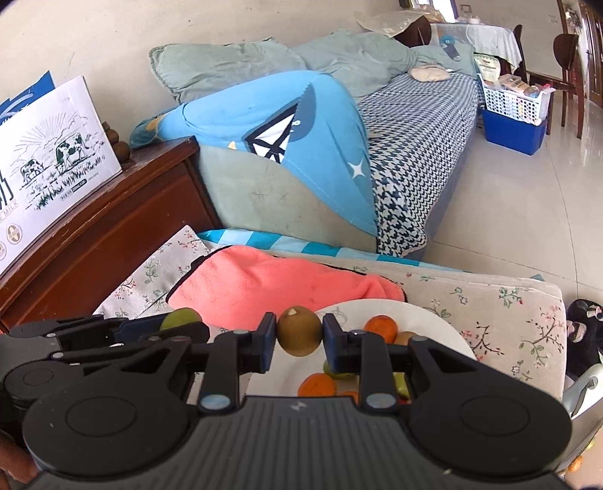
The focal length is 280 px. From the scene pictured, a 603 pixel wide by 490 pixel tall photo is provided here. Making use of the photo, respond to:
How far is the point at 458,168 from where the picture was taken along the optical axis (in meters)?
0.916

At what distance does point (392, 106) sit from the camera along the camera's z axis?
0.811 meters

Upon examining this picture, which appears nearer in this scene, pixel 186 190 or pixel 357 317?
pixel 357 317

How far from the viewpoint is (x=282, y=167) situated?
0.373 meters

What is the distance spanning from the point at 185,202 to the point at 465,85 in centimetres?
144.3

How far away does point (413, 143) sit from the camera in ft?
1.795

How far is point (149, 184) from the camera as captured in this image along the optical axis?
0.420 meters

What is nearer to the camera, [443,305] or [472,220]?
[443,305]

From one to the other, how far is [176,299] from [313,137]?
0.273 metres

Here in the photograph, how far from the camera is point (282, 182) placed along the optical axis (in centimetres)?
39.2

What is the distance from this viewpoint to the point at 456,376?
2.36 inches

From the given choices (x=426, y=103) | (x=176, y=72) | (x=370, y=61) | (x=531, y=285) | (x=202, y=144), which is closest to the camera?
(x=531, y=285)

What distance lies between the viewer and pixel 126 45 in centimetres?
55.4

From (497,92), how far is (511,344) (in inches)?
60.14

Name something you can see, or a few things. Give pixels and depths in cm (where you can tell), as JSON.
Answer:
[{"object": "white plate", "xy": [422, 320], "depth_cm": 24.8}, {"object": "brown kiwi-like fruit", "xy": [300, 331], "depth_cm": 12.9}, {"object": "green fruit", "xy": [181, 319], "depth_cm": 18.8}, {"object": "milk carton box", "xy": [49, 158]}]

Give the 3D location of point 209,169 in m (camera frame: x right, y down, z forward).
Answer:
(-0.161, -0.155, 0.482)

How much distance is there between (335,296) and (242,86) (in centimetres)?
30.9

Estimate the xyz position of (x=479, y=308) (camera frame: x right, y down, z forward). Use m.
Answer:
(0.196, 0.058, 0.252)
